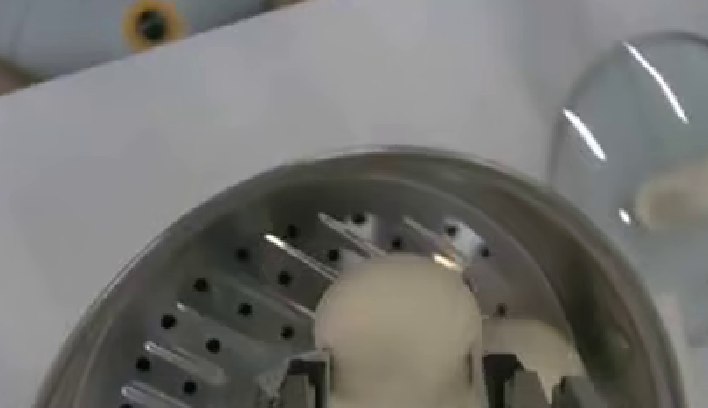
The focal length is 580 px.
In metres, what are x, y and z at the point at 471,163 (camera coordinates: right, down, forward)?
(0.049, -0.017, 0.242)

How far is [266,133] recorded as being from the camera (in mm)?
447

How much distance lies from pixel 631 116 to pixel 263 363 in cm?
42.3

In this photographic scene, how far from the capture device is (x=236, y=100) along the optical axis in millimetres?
443

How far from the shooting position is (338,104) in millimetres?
463

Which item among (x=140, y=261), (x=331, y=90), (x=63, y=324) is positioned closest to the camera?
(x=140, y=261)

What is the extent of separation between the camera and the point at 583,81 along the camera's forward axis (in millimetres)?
521

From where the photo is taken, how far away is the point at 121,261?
412 millimetres

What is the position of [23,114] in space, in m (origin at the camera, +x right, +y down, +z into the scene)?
(-0.226, -0.061, 0.404)

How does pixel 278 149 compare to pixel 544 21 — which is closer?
pixel 278 149

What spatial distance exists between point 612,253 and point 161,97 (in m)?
0.33

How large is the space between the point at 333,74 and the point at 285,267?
21.7 centimetres

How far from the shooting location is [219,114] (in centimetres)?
43.9

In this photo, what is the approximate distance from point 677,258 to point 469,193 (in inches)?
13.55

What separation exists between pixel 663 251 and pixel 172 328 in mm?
457

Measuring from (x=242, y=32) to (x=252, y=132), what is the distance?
0.250ft

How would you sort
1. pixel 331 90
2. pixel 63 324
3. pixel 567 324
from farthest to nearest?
1. pixel 331 90
2. pixel 63 324
3. pixel 567 324

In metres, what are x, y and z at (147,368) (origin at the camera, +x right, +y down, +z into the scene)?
(-0.098, 0.078, 0.273)

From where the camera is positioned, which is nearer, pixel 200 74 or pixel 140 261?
pixel 140 261

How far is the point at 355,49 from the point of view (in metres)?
0.47

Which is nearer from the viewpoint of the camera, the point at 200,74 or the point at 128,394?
the point at 128,394

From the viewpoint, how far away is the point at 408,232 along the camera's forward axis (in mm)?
312

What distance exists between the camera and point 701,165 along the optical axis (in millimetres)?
498
